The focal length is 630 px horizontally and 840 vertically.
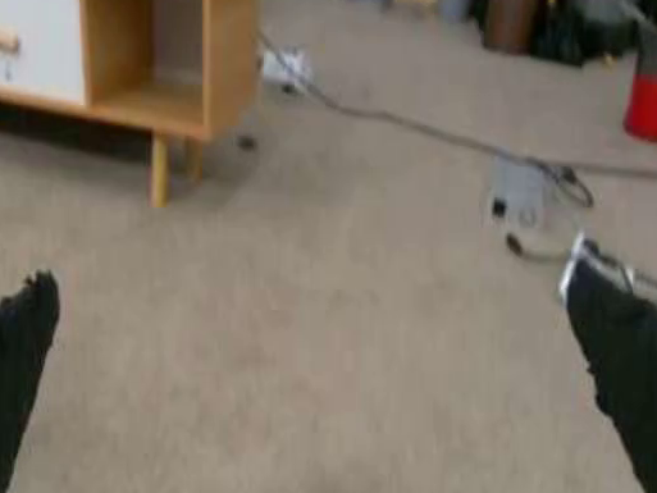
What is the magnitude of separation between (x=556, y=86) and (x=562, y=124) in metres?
0.451

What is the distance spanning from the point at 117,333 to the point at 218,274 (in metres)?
0.242

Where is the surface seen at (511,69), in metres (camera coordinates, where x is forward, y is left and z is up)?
(2.762, -0.760, 0.555)

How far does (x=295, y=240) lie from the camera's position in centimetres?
134.1

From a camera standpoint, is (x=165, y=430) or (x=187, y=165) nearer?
(x=165, y=430)

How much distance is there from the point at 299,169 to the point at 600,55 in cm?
199.5

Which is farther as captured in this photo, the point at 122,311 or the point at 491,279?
the point at 491,279

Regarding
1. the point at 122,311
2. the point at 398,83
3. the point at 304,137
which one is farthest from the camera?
the point at 398,83

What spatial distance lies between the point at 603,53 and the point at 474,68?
2.407ft

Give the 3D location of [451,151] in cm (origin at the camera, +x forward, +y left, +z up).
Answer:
(189.0, -35.2, 20.6)

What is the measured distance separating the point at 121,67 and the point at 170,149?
257 mm

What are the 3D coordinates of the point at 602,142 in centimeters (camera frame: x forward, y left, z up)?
(211.5, -86.8, 24.6)

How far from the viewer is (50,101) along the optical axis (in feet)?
4.475

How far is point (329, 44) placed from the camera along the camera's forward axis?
2.854 m

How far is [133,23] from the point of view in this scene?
1.469 metres

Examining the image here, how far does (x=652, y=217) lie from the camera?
1.647m

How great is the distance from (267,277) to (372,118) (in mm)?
961

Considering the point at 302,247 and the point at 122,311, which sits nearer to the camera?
the point at 122,311

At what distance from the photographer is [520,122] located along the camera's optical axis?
220.8cm

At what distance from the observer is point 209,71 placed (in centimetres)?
126.1

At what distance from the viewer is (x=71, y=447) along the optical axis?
802mm

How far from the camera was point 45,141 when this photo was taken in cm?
162.8

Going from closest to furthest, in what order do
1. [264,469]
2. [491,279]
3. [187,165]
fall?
1. [264,469]
2. [491,279]
3. [187,165]
